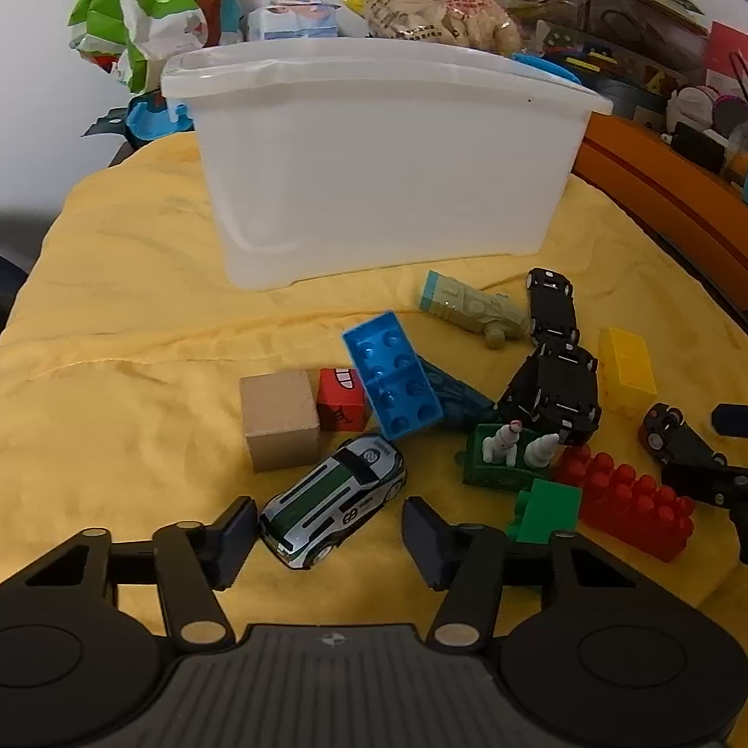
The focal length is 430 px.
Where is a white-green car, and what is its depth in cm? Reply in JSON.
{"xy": [334, 507], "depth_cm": 15.2}
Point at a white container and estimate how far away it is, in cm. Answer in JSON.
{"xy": [374, 167], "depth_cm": 20.7}
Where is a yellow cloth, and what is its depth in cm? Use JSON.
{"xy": [111, 357], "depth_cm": 21.9}
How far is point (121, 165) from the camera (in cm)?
39.8
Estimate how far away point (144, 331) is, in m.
0.23
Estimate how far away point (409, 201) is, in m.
0.23
